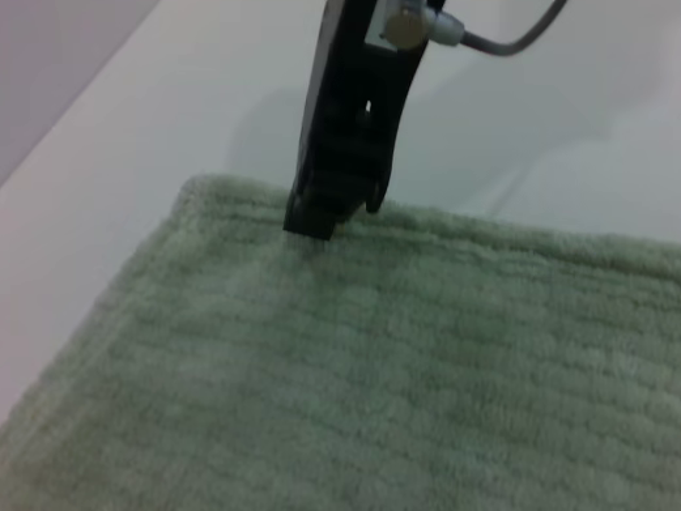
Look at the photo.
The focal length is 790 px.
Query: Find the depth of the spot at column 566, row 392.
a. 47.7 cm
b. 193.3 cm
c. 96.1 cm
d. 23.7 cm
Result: d. 23.7 cm
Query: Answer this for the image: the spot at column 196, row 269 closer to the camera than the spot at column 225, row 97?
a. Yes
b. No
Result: a. Yes
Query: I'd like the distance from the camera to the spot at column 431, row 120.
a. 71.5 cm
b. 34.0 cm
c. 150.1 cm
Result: b. 34.0 cm
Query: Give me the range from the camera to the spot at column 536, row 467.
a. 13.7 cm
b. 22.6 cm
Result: b. 22.6 cm
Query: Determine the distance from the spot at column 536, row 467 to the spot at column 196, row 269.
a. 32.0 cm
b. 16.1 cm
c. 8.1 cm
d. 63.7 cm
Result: b. 16.1 cm
